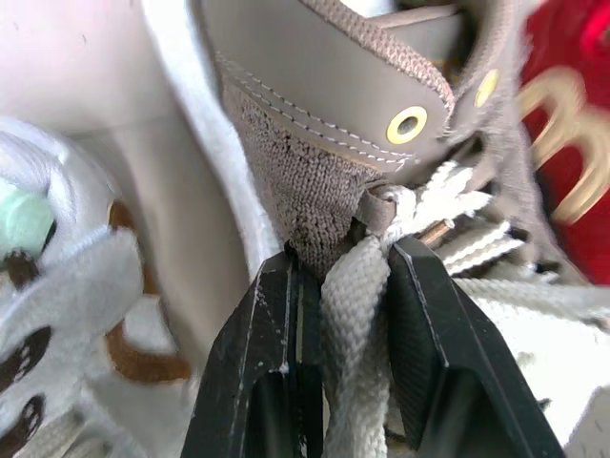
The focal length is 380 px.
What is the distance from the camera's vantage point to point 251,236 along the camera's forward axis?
0.348ft

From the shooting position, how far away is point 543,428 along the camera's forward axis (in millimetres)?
53

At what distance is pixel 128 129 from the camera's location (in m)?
0.14

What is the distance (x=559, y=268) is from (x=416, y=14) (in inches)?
3.31

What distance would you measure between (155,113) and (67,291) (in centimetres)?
7.8

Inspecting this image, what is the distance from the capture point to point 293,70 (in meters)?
0.06

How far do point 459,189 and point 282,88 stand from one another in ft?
0.19

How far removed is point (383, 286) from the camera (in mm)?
76

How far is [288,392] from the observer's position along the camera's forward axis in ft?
0.20

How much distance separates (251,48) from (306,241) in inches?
1.58

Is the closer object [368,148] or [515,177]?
[368,148]

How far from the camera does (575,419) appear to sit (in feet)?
0.30

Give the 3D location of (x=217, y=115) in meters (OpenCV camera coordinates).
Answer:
(-0.027, -0.034, 0.114)

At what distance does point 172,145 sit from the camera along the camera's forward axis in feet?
0.47

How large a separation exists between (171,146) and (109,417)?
0.10 metres

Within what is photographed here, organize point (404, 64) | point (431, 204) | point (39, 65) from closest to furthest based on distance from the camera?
point (404, 64), point (431, 204), point (39, 65)

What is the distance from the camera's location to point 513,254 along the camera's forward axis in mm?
101

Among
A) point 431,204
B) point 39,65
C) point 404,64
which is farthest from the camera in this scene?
point 39,65

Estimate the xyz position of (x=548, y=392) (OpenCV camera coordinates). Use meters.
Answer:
(0.056, 0.039, 0.085)

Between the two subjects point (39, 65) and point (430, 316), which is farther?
point (39, 65)

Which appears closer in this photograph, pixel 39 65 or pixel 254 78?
pixel 254 78

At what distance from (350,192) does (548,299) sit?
0.05 m

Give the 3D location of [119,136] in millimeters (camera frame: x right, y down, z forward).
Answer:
(-71, -34, 141)
